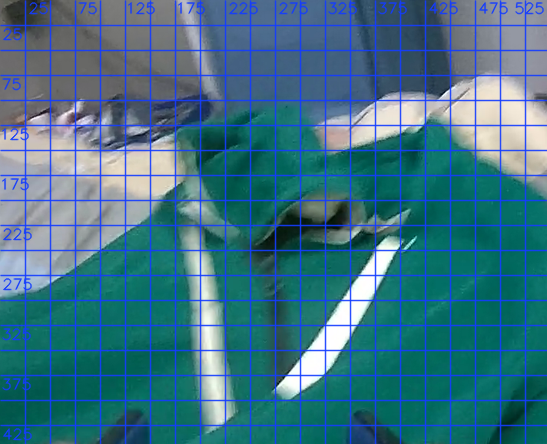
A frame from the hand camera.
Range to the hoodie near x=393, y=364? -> about 13.5 inches
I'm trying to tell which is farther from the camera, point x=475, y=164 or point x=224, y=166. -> point x=224, y=166
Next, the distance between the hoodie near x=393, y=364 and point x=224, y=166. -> about 12.2 inches
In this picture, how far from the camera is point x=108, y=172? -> about 31.9 inches
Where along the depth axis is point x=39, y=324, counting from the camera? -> about 18.0 inches
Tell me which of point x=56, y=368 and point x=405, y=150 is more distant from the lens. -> point x=405, y=150
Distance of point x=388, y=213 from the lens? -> about 19.5 inches
